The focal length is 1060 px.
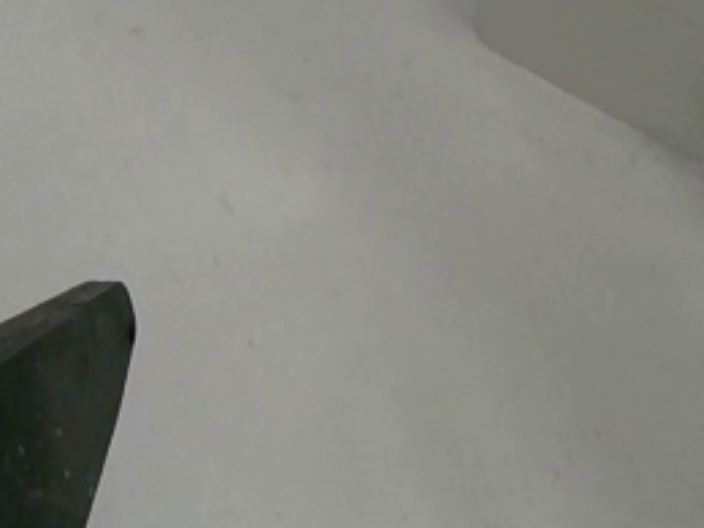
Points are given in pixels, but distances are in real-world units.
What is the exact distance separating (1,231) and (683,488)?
27.9 centimetres

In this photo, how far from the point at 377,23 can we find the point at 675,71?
0.142m

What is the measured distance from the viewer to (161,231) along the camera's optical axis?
0.431 metres

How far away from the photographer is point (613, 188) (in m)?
0.428

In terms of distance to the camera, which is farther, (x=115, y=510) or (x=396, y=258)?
(x=396, y=258)

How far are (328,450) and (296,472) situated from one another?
13 millimetres

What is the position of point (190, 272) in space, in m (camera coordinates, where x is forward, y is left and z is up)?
(0.422, 0.061, -0.003)

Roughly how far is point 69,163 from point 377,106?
0.129m

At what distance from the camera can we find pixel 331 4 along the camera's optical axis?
48.1 cm

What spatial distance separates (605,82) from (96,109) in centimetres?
21.5

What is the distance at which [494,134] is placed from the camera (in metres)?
0.443

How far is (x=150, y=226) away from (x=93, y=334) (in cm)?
29.6

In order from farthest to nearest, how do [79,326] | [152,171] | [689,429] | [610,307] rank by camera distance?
[152,171] > [610,307] > [689,429] > [79,326]

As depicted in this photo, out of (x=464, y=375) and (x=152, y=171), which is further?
(x=152, y=171)

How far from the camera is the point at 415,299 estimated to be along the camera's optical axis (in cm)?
41.0

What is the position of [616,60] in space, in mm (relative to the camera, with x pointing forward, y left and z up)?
(415, -106, 82)

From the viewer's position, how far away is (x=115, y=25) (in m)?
0.483

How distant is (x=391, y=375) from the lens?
39.6cm

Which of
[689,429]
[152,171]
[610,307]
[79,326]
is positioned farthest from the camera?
[152,171]

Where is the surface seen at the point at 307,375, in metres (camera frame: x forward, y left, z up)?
(0.399, 0.015, -0.040)

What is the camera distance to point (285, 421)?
391mm

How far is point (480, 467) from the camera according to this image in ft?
1.241

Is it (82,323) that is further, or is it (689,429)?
(689,429)
